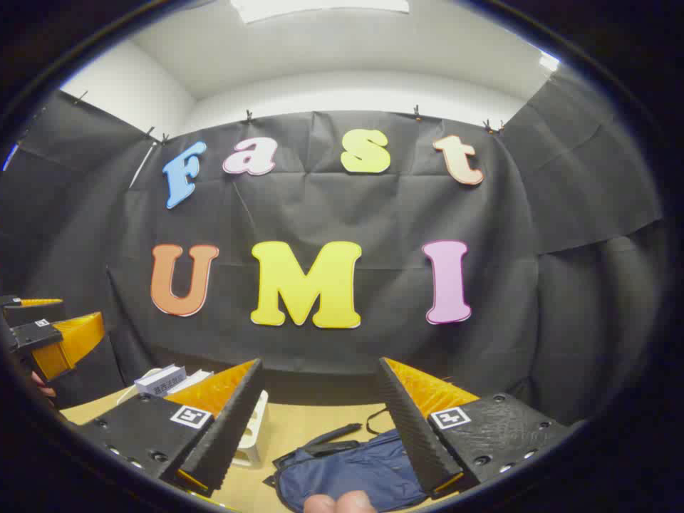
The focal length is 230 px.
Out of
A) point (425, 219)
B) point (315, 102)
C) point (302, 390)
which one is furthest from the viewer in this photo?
point (315, 102)

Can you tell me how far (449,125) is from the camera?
863mm

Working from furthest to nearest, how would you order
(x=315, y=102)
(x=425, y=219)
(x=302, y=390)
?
(x=315, y=102) > (x=425, y=219) > (x=302, y=390)

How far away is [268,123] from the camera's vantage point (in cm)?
89.3

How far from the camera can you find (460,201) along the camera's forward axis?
0.779 m

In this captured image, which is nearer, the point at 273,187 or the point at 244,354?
the point at 244,354

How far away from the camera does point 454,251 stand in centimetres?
73.3

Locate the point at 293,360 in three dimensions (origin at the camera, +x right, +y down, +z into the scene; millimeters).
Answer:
(-151, 376, 671)

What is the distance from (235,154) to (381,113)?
687 millimetres

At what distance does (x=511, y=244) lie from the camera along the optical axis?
724 millimetres

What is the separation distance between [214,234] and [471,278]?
933 millimetres

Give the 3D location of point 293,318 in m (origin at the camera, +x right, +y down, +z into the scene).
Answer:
(-0.153, 0.221, 0.713)

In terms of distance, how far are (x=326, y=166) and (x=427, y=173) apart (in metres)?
0.383

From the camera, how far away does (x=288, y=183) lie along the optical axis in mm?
823

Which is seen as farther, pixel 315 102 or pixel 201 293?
pixel 315 102

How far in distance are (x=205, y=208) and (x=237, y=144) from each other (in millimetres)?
367

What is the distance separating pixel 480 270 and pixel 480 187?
1.231 feet

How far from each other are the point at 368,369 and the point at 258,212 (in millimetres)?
716

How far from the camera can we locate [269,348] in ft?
2.242

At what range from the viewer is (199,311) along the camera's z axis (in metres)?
0.713

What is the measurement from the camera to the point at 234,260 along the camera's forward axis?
2.508ft

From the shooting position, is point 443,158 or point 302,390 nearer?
point 302,390

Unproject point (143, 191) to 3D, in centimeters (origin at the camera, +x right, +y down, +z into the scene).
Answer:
(-90.9, -38.7, 76.7)
